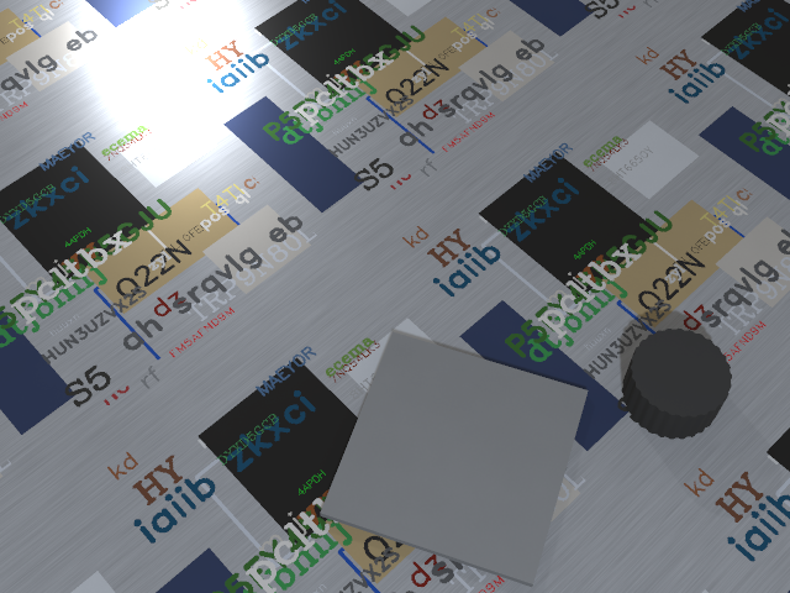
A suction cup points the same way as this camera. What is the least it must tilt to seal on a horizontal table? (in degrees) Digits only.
32

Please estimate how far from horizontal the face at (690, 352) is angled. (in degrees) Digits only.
0

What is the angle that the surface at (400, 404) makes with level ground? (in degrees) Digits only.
0

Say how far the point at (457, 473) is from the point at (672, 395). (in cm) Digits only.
9

